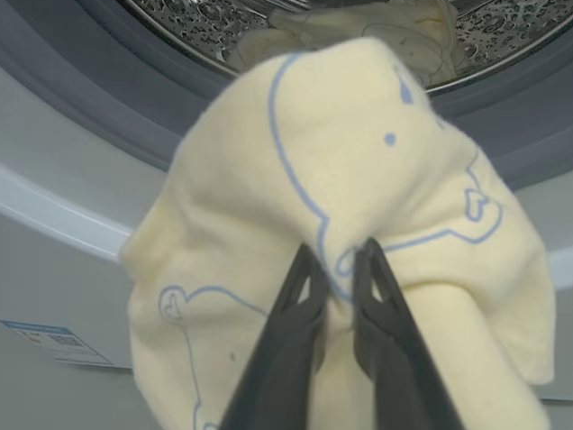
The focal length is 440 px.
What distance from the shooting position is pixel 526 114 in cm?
19.6

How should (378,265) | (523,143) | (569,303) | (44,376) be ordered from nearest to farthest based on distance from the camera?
(378,265) < (523,143) < (569,303) < (44,376)

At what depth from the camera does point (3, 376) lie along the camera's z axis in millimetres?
534

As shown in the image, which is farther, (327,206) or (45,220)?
(45,220)

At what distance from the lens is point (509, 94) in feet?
0.69

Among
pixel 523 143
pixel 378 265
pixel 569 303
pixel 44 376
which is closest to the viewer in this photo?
pixel 378 265

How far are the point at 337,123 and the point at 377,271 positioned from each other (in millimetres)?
31

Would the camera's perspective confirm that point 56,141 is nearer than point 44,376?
Yes

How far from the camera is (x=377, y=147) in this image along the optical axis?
0.09 meters

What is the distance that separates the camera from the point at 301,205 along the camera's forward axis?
91mm

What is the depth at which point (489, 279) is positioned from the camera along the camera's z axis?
0.10 metres

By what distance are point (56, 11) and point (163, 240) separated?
5.95 inches

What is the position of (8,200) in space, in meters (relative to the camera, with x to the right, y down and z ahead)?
(-0.157, -0.009, 0.268)

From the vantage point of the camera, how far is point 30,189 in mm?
268

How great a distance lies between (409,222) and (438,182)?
1.2cm

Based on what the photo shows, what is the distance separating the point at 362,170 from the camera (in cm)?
9.1

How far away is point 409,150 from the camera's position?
93 mm

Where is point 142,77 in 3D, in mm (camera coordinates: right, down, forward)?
(-77, -74, 243)

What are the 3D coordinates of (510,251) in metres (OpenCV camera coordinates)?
(0.057, 0.010, 0.107)

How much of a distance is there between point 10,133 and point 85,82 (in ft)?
0.17

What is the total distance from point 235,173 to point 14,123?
0.583 feet

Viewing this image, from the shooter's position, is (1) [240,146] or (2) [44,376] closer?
(1) [240,146]

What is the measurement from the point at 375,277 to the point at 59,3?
8.44 inches
